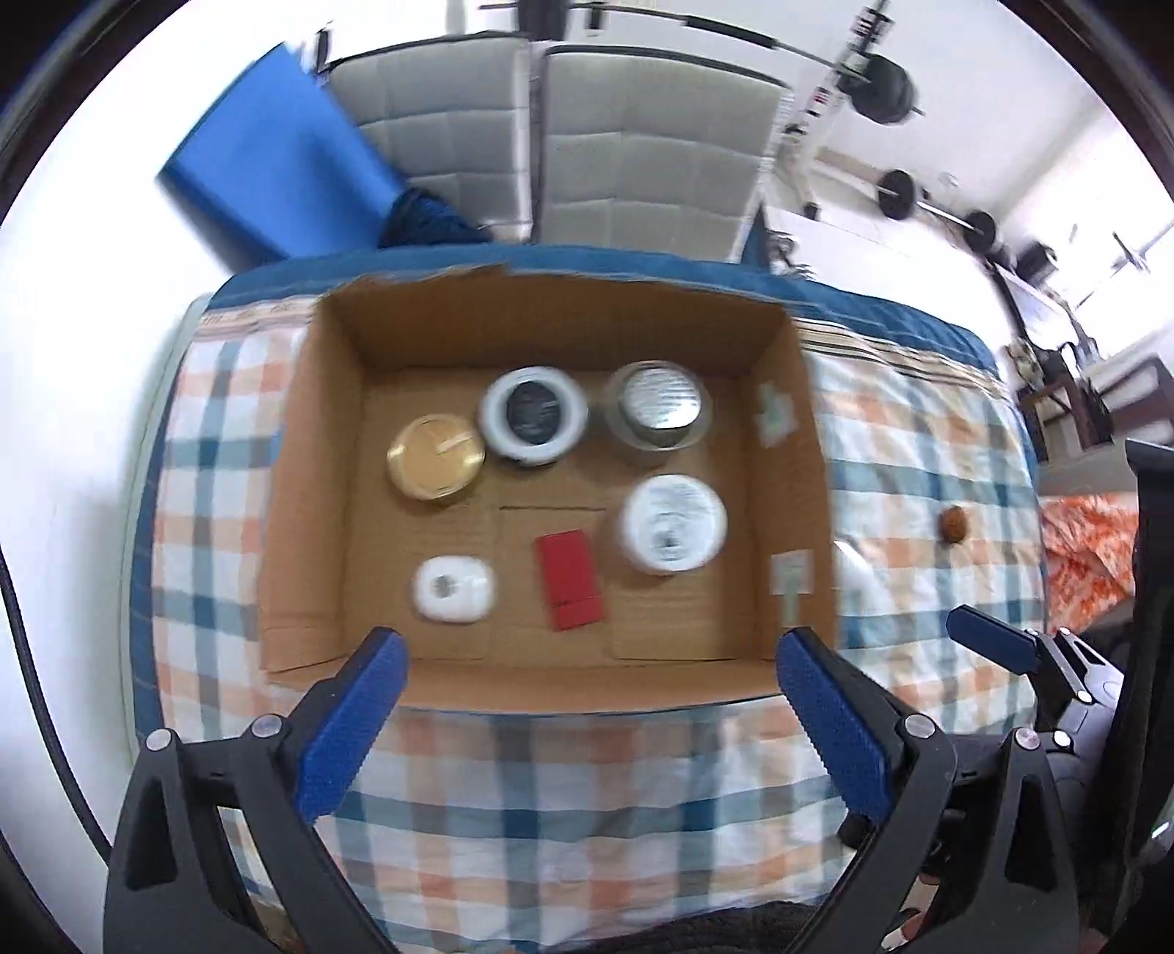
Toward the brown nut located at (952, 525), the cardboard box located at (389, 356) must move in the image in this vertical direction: down.
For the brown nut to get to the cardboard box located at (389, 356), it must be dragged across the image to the left.
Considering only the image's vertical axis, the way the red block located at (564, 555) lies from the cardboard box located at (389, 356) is down.
